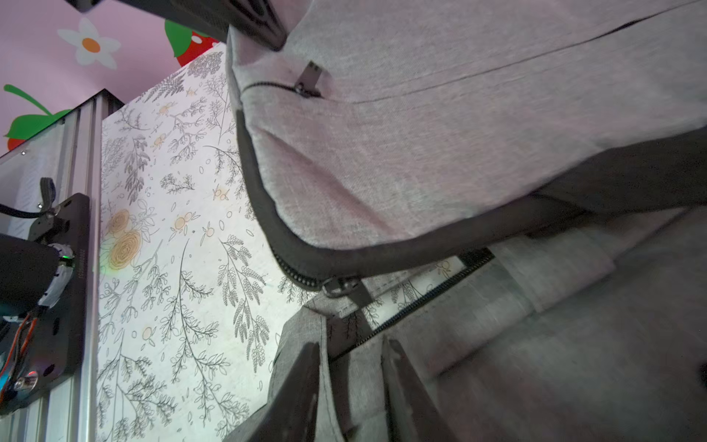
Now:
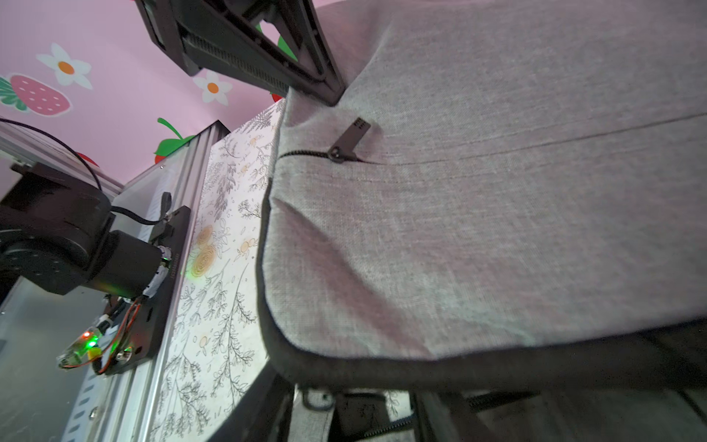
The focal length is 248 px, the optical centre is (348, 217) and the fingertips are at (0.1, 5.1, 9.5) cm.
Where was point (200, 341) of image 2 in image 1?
[143, 334]
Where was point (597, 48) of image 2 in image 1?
[487, 4]
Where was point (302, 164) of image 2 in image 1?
[273, 95]
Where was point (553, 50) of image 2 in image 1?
[458, 4]
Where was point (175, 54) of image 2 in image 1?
out of view
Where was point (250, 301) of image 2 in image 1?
[201, 274]
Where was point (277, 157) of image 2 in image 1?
[240, 90]
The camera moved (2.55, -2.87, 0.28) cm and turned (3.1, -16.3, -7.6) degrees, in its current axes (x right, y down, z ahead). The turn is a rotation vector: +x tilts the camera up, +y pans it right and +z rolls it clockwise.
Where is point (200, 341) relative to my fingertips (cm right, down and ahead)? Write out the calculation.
Match in image 1: (143, 334)
Lens distortion: small
With the camera's turn undone = (143, 334) rotated by (-3.1, 16.3, 7.6) degrees = (227, 309)
Parallax in y = 309 − 341 = -32 px
Pixels from centre = 309 − 217 = 92 px
Depth = (focal length × move down − pixels from centre × move ahead) ÷ parallax = (248 × (-2.87) − 92 × 0.28) ÷ (-32) = (-711.76 − 25.76) ÷ (-32) = -737.52 ÷ (-32) = 23.0 cm
Right of the camera ≈ -13.7 cm
Down from the camera ≈ 10.8 cm
From the fingertips = (right, down, depth) − fingertips = (-13.7, 10.8, 23.0) − (0.1, 5.1, 9.5) = (-13.8, 5.7, 13.5) cm
If I closed now, would that point be between the fingertips? no
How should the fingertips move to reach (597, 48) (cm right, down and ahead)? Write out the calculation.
Match in image 1: (487, 4)
Lens distortion: small, but non-square pixels can throw off triangulation
Depth by eye ≈ 11.0 cm
Right of the camera ≈ 11.1 cm
Down from the camera ≈ -7.0 cm
From the fingertips = (right, down, depth) − fingertips = (11.1, -7.0, 11.0) − (0.1, 5.1, 9.5) = (11.0, -12.1, 1.5) cm
If I closed now, would that point be between the fingertips? no
